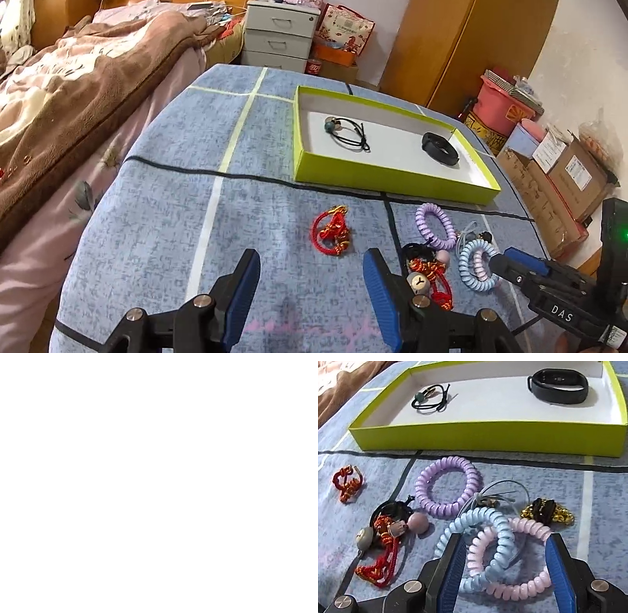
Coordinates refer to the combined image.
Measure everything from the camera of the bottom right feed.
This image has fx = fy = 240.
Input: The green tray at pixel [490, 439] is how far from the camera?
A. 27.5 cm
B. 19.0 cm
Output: B
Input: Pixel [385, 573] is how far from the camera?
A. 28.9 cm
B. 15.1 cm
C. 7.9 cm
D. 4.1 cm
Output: B
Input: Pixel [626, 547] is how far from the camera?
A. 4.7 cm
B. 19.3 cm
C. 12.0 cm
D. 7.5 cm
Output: C
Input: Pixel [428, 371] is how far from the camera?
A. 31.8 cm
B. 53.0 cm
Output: A
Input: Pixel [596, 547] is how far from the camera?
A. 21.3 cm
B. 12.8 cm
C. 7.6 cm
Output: B
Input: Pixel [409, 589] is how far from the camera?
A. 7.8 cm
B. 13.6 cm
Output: A
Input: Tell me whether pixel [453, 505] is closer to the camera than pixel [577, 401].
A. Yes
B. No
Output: A
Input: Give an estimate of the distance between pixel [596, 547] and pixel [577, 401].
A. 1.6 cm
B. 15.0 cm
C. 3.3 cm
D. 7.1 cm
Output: B
